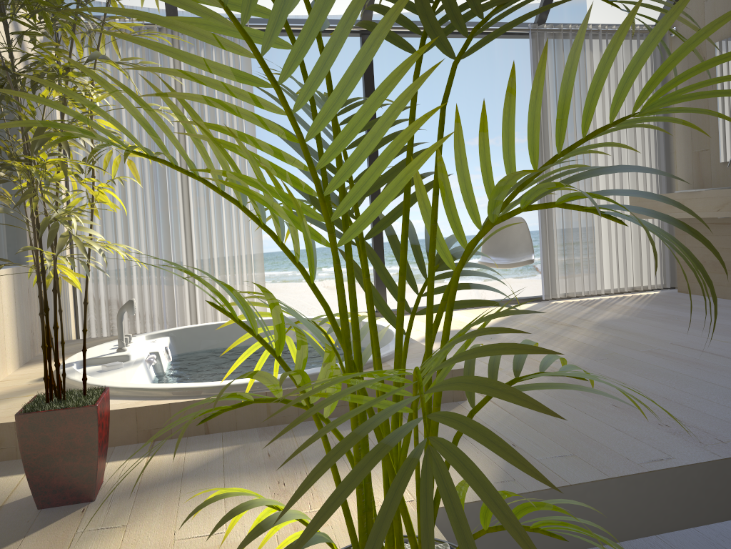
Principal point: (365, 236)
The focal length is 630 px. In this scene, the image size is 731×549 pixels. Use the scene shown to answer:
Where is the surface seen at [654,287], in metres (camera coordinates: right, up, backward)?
(2.29, -0.41, -5.01)

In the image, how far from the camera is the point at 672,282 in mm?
5062

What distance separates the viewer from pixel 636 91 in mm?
4965

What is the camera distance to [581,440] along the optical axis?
194cm

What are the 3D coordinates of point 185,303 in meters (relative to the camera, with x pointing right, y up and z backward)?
(-1.19, -0.44, -4.18)

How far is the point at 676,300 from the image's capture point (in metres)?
4.57

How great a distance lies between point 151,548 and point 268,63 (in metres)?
14.0

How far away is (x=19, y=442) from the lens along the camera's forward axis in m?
1.64

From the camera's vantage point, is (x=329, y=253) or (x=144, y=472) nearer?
(x=144, y=472)

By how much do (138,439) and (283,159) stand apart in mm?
1797

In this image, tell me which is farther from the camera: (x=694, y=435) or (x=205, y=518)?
(x=694, y=435)

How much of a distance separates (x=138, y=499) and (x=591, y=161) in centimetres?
418

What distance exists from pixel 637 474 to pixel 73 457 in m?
1.50

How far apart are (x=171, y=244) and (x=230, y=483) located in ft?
8.60

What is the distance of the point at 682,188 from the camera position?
504 cm

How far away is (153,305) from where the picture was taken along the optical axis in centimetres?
413

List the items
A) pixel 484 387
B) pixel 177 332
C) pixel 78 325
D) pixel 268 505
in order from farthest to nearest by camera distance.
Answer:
pixel 78 325 > pixel 177 332 > pixel 268 505 > pixel 484 387

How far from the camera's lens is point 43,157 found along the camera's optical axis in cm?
161

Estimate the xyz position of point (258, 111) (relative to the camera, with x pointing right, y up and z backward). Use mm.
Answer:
(-2452, 2860, -14519)

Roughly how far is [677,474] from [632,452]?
5.6 inches

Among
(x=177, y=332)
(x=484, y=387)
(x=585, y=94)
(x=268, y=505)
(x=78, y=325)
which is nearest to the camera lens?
(x=484, y=387)

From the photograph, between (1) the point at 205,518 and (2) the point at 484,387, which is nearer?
(2) the point at 484,387

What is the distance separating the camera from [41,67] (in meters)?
1.92
